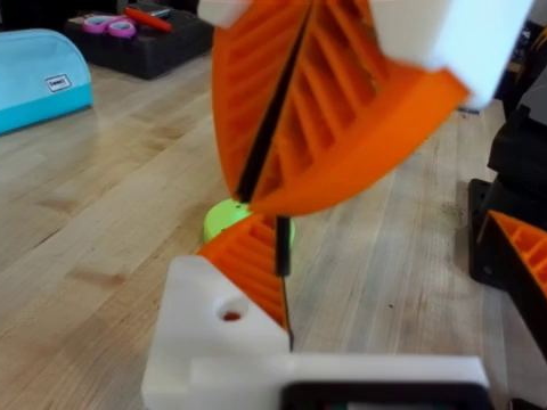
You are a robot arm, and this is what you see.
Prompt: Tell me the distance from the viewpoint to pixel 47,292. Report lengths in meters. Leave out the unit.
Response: 0.340

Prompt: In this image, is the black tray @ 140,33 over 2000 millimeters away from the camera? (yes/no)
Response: No

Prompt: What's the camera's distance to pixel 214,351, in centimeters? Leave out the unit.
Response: 9.2

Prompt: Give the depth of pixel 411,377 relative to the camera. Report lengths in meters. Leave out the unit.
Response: 0.070

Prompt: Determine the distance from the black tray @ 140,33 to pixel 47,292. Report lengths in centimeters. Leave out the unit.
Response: 51.9

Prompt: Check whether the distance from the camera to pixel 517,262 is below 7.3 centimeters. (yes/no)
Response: No

